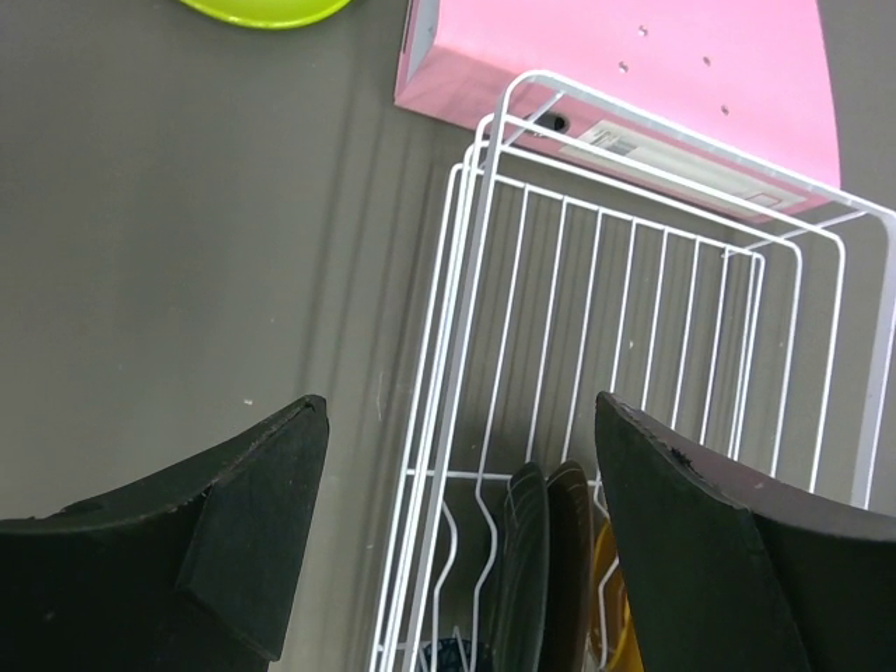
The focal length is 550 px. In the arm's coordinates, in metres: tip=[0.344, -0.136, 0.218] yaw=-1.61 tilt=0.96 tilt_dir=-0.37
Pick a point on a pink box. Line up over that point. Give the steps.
Pink box: at (732, 70)
Spot straight below the gripper: (327, 374)
Error right in the picture ≈ 0.253 m
Error up in the picture ≈ 0.199 m
Picture right, in the arm's axes = (cos(yaw), sin(yaw)) = (cos(-1.61), sin(-1.61)) = (-0.039, -0.999)
Picture up, in the arm's axes = (-sin(yaw), cos(yaw)) = (0.999, -0.039)
Move = error right × picture right + error up × picture up = 0.253 × (-0.039, -0.999) + 0.199 × (0.999, -0.039) = (0.189, -0.261) m
New position = tip + move = (0.344, -0.136) + (0.189, -0.261) = (0.533, -0.397) m
Length of the move = √(0.189² + (-0.261)²) = 0.322 m
Lined up before the move (within 0.02 m)? 0.322 ≥ 0.02, so no
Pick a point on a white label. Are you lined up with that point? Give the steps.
White label: at (608, 136)
Spot straight below the gripper: (327, 374)
Error right in the picture ≈ 0.163 m
Error up in the picture ≈ 0.147 m
Picture right, in the arm's axes = (cos(yaw), sin(yaw)) = (cos(-1.61), sin(-1.61)) = (-0.039, -0.999)
Picture up, in the arm's axes = (-sin(yaw), cos(yaw)) = (0.999, -0.039)
Move = error right × picture right + error up × picture up = 0.163 × (-0.039, -0.999) + 0.147 × (0.999, -0.039) = (0.140, -0.169) m
New position = tip + move = (0.344, -0.136) + (0.140, -0.169) = (0.484, -0.305) m
Length of the move = √(0.140² + (-0.169)²) = 0.219 m
Lined up (within 0.02 m)? 0.219 ≥ 0.02, so no
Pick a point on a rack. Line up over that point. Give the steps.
Rack: at (674, 304)
Spot straight below the gripper: (327, 374)
Error right in the picture ≈ 0.268 m
Error up in the picture ≈ 0.048 m
Picture right, in the arm's axes = (cos(yaw), sin(yaw)) = (cos(-1.61), sin(-1.61)) = (-0.039, -0.999)
Picture up, in the arm's axes = (-sin(yaw), cos(yaw)) = (0.999, -0.039)
Move = error right × picture right + error up × picture up = 0.268 × (-0.039, -0.999) + 0.048 × (0.999, -0.039) = (0.037, -0.270) m
New position = tip + move = (0.344, -0.136) + (0.037, -0.270) = (0.381, -0.406) m
Length of the move = √(0.037² + (-0.270)²) = 0.273 m
Lined up before the move (within 0.02 m)? 0.273 ≥ 0.02, so no
